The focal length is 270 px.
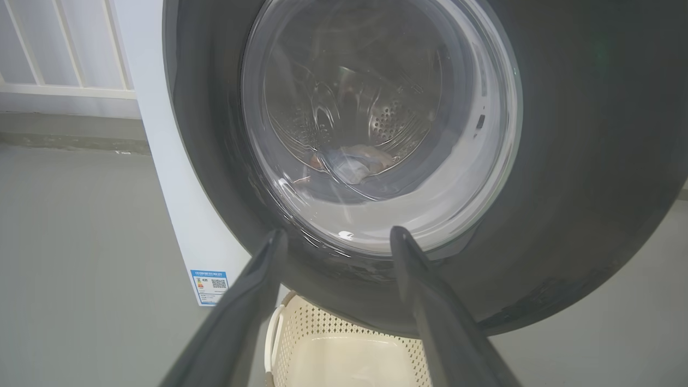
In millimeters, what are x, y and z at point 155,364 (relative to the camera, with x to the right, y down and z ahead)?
(-353, 321, 465)

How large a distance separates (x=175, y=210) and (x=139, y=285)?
0.293 m

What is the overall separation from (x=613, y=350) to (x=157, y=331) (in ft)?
3.528

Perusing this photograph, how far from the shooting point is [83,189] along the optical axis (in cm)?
85.3

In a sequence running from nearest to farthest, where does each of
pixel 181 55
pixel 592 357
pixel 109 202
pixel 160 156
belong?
pixel 181 55 < pixel 160 156 < pixel 592 357 < pixel 109 202

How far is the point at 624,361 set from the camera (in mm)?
576

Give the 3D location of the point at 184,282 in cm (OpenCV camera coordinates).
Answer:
(-39.2, 21.9, 63.2)

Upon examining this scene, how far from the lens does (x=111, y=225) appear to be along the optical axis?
29.56 inches

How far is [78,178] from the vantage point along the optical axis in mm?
898

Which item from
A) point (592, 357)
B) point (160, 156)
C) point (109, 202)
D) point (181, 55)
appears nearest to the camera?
point (181, 55)

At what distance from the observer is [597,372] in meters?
0.549

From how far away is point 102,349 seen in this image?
475 mm

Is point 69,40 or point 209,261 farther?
point 69,40

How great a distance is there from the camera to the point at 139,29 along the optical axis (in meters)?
0.337

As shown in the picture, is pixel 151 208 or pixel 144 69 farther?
pixel 151 208

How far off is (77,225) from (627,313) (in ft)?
5.363

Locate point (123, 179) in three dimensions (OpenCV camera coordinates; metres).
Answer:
(-0.788, -0.049, 0.928)

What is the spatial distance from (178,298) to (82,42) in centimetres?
100.8

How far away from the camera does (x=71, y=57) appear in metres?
0.931

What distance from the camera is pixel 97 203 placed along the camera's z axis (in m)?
0.812

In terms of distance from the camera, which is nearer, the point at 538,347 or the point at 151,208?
the point at 538,347

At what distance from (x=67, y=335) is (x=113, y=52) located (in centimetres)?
95.1

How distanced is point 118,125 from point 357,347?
1239mm
